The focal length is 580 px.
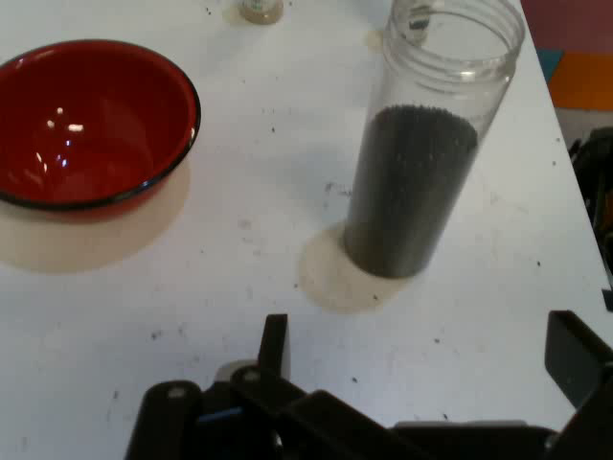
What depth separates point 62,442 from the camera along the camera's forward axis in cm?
32.4

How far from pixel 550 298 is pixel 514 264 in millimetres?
32

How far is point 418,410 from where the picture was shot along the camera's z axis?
34.4 centimetres

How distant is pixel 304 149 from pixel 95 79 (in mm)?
165

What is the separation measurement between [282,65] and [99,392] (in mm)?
314

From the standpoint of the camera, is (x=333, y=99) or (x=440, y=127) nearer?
(x=440, y=127)

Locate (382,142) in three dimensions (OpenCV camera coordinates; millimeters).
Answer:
(40, -46, 302)

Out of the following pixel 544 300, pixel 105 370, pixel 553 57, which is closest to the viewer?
pixel 105 370

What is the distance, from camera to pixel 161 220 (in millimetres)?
413

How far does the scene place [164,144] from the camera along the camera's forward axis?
0.43 metres

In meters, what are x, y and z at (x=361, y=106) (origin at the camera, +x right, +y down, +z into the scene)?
(0.047, -0.104, 0.491)

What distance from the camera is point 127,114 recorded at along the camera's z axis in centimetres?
44.5

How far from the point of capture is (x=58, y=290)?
1.239ft

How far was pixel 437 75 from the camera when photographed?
25.1 centimetres

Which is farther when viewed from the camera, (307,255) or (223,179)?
(223,179)

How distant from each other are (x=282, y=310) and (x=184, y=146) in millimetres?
123

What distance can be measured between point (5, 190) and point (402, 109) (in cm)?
26.5

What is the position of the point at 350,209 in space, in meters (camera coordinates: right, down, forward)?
(0.029, -0.014, 0.381)

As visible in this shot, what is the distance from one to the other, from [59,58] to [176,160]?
0.14 meters

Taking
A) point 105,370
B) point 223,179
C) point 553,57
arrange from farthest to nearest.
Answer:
point 553,57 → point 223,179 → point 105,370

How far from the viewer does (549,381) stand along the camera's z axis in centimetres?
35.7

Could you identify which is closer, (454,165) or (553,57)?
(454,165)

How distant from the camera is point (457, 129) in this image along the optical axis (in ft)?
0.91
